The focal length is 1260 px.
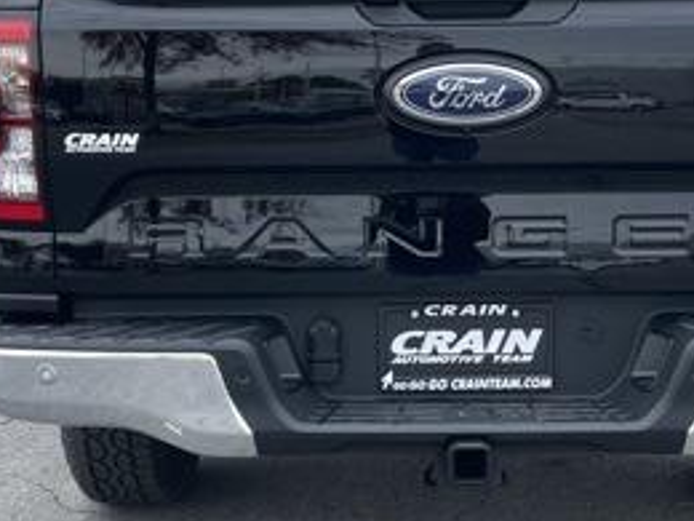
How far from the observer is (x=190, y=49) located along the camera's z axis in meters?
2.70

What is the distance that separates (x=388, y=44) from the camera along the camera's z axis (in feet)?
8.78

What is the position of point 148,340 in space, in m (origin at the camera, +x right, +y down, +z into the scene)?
(-0.43, 0.17, 2.73)

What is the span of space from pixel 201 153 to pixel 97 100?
0.82 feet

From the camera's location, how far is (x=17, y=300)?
9.42ft

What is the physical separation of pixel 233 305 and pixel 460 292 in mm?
509

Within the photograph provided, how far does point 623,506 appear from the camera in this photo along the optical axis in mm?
3866

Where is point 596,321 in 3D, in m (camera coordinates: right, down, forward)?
(0.56, 0.14, 2.79)

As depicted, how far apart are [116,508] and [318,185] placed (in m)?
1.59

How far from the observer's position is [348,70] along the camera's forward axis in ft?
8.83

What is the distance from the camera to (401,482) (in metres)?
4.09

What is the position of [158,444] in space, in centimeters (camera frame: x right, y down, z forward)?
(-55, 53, 368)

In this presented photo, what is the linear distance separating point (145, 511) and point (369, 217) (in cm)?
155

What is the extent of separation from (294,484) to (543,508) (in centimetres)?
80

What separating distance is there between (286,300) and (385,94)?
0.51m

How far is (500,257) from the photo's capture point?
2774 millimetres

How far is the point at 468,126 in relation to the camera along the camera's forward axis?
2.69 meters

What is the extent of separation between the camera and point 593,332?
2799mm
